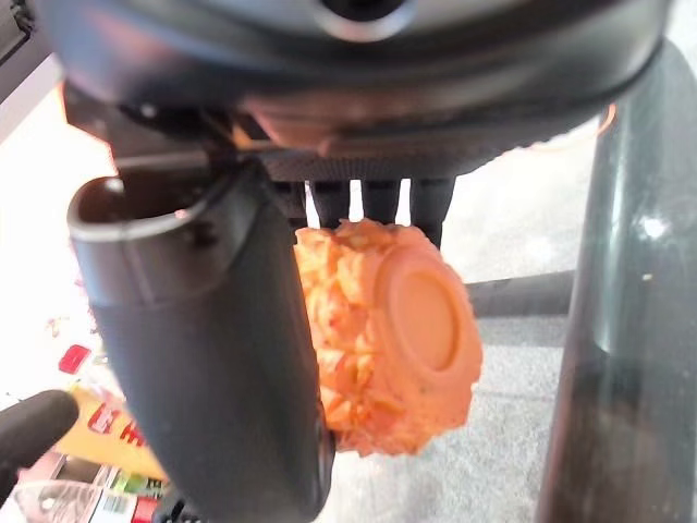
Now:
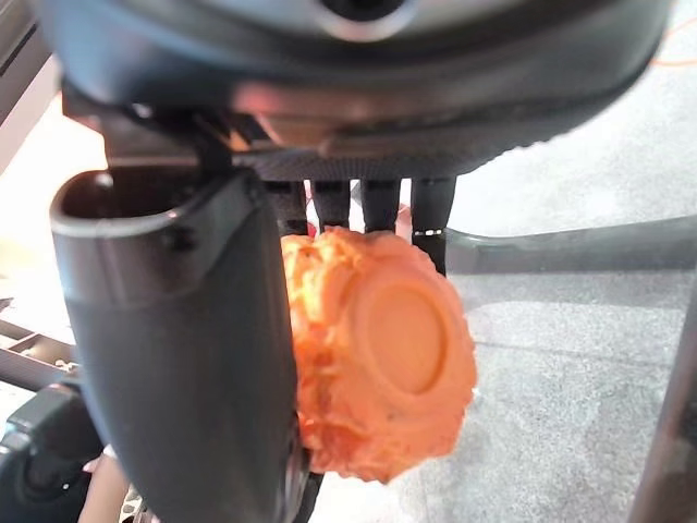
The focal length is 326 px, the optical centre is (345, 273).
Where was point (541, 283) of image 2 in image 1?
[480, 328]
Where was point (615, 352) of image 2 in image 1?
[547, 392]
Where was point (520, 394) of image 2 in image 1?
[467, 439]
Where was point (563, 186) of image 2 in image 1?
[492, 239]
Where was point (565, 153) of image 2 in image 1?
[493, 209]
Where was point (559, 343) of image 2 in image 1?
[498, 385]
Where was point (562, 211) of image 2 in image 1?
[493, 261]
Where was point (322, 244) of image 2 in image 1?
moved
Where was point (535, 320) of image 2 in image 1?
hidden
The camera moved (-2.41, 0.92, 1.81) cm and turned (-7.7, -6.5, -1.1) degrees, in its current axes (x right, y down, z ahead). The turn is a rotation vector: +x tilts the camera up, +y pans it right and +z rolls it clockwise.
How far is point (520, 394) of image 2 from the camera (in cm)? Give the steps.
Match in image 1: (467, 439)
Lens distortion: small
Without the rotation = (467, 439) rotated by (7.7, 6.5, 1.1) degrees = (500, 396)
Disparity in x = 500 − 520 = -20 px
Pixels from centre = 500 − 345 = 155 px
Depth = (focal length × move right − pixels from centre × move ahead) ÷ disparity = (326 × (-2.41) − 155 × 1.81) ÷ (-20) = (-785.66 − 280.55) ÷ (-20) = -1066.21 ÷ (-20) = 53.3 cm
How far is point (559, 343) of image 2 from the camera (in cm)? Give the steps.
Match in image 1: (498, 385)
Lens distortion: small
Without the rotation = (498, 385) rotated by (7.7, 6.5, 1.1) degrees = (537, 346)
Disparity in x = 537 − 559 = -22 px
Pixels from centre = 537 − 345 = 192 px
Depth = (focal length × move right − pixels from centre × move ahead) ÷ disparity = (326 × (-2.41) − 192 × 1.81) ÷ (-22) = (-785.66 − 347.52) ÷ (-22) = -1133.18 ÷ (-22) = 51.5 cm
